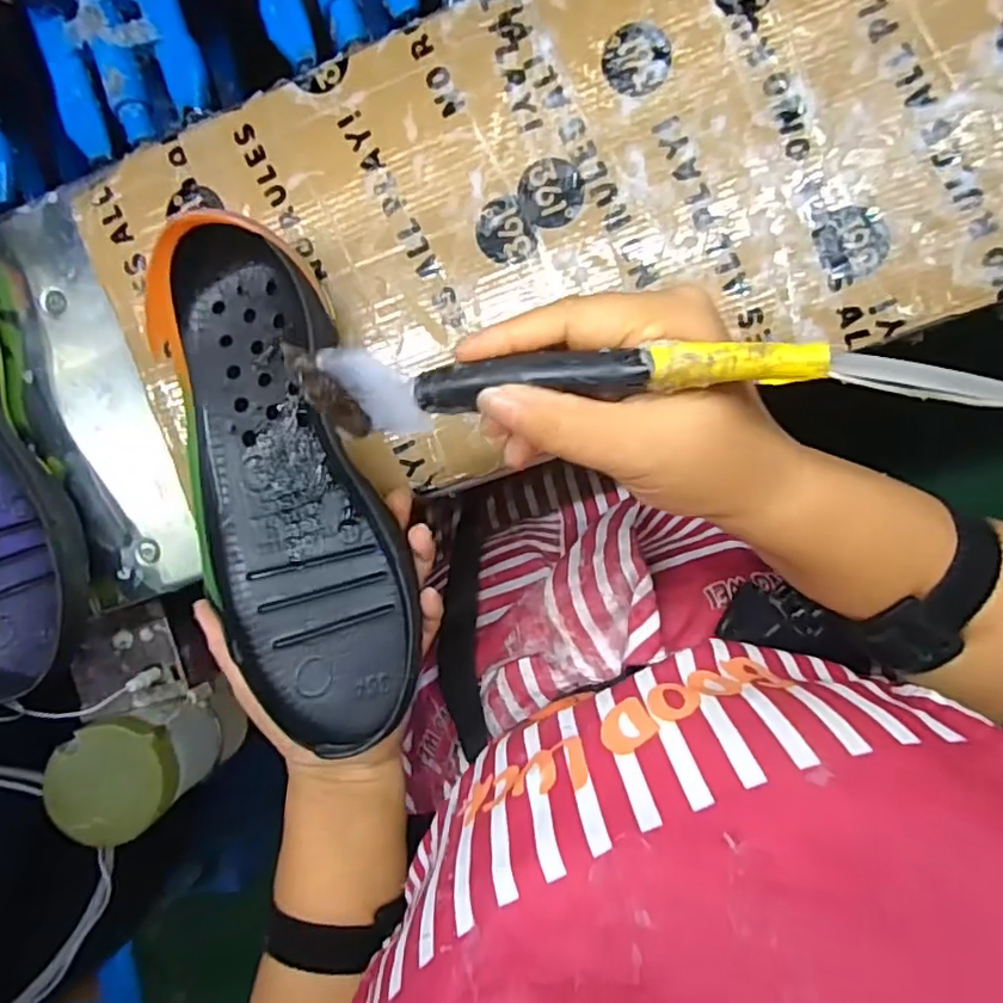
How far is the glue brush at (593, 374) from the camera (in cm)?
22.7
